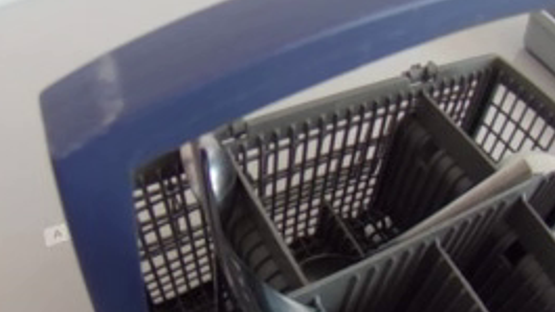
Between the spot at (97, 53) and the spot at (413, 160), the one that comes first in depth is the spot at (413, 160).
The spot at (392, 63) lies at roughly 16.8 inches from the camera.
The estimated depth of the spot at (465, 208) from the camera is 7.2 inches.
